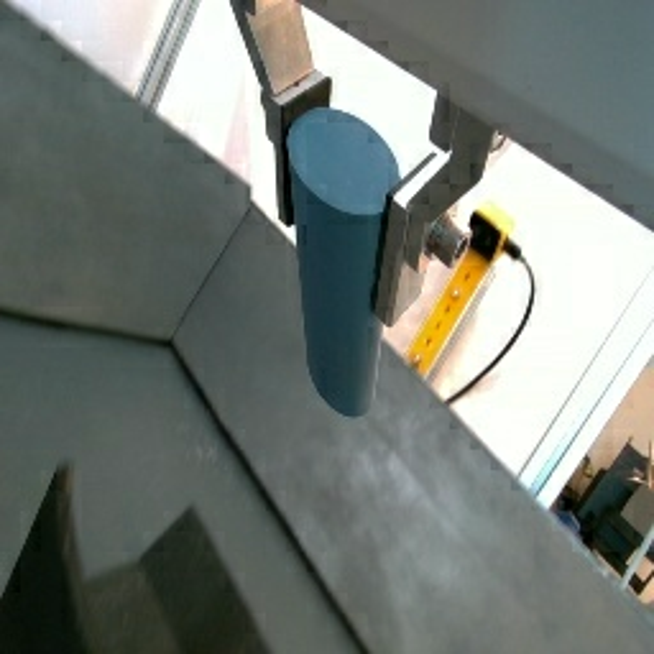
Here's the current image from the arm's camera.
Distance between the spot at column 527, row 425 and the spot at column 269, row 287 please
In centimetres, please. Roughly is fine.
roughly 35 centimetres
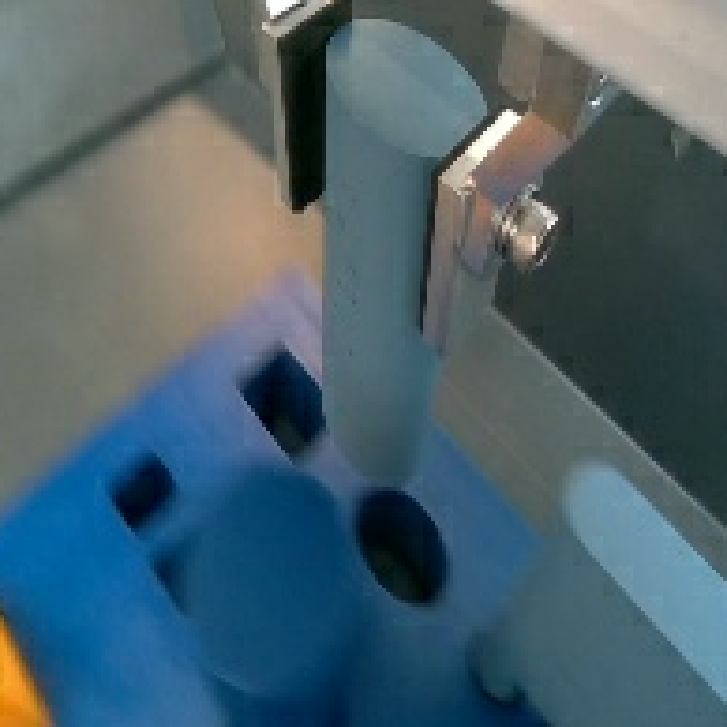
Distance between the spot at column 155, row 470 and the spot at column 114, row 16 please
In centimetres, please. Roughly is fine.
roughly 29 centimetres
